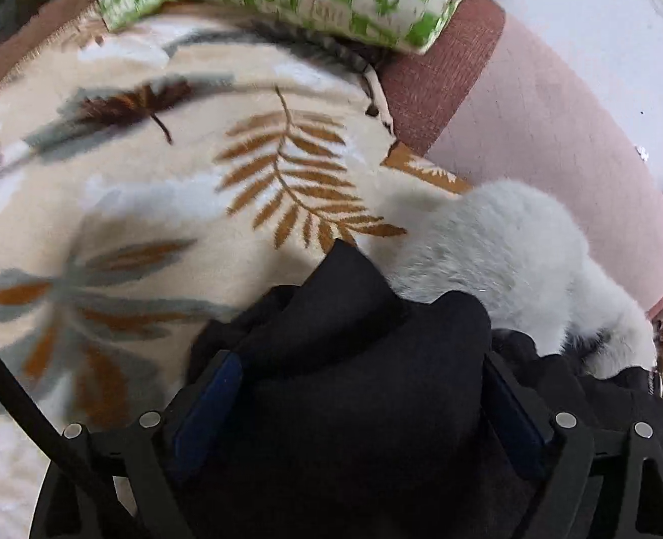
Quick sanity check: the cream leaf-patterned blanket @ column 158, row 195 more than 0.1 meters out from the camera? yes
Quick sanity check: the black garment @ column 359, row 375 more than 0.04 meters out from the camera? yes
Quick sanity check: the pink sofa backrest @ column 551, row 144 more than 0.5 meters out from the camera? no
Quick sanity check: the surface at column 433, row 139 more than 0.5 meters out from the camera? no
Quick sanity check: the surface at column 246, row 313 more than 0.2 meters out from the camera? no
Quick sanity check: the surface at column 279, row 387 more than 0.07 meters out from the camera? yes
